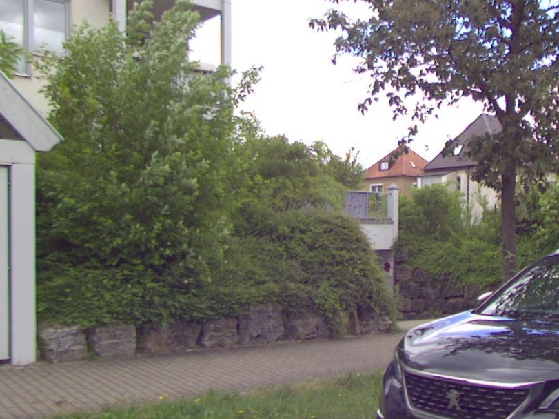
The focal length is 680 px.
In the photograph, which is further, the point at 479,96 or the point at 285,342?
the point at 285,342

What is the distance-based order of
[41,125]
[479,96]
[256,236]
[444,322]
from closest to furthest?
[444,322], [479,96], [41,125], [256,236]

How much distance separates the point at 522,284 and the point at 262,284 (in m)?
5.38

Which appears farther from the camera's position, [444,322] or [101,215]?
[101,215]

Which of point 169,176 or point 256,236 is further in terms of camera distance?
point 256,236

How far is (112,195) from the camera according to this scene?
8.53 meters

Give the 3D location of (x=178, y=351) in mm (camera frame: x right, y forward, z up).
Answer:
(-1266, 8639, -1727)

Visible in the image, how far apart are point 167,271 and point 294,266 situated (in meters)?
2.39

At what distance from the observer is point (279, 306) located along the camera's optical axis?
32.2 feet

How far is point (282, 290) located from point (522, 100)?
461 cm

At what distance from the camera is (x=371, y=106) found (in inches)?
313

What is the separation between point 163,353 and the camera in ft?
27.5

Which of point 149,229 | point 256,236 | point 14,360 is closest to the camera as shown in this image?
point 14,360

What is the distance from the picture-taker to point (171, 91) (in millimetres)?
9273

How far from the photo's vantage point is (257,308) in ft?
31.4

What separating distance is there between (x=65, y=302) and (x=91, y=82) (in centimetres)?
287

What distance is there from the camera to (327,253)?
11228 mm

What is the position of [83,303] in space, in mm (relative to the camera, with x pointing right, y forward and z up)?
(-2333, 8313, -1095)

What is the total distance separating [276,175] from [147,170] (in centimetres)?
492

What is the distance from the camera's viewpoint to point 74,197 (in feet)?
29.4

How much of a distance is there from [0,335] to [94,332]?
1.07m

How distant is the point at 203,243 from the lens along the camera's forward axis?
9.20m

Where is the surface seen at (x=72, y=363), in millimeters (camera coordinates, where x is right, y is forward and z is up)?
(-2290, 7688, -1653)
